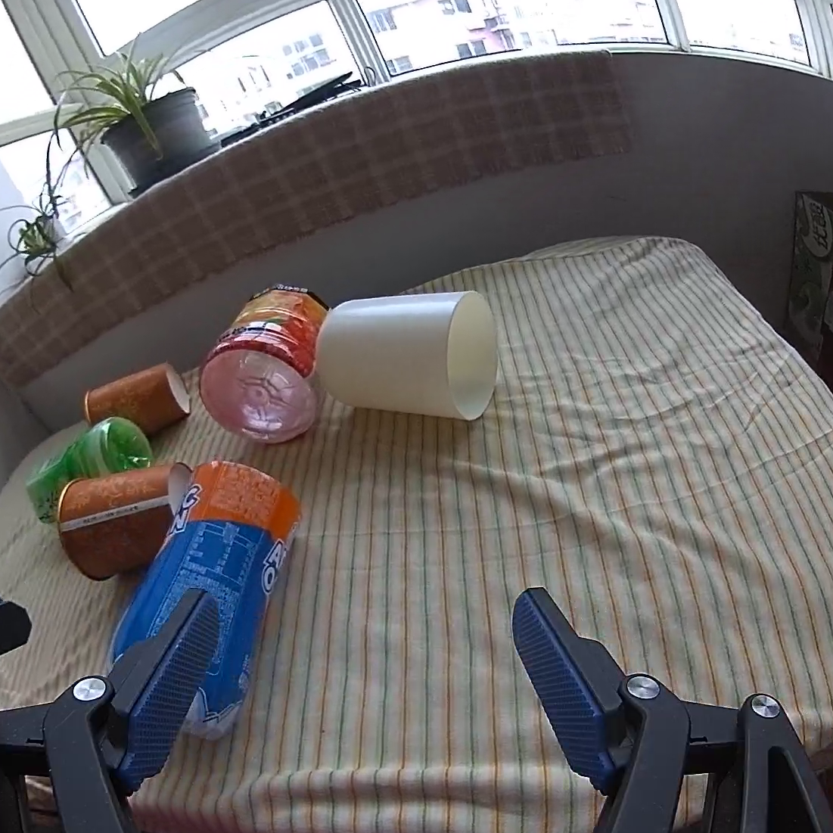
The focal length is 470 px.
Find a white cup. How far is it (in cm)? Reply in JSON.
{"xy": [414, 354], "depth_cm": 23.9}
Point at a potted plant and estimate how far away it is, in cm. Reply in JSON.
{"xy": [154, 135], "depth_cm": 44.4}
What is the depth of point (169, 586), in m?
0.185
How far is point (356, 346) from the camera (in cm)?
26.1
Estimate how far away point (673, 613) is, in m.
0.152
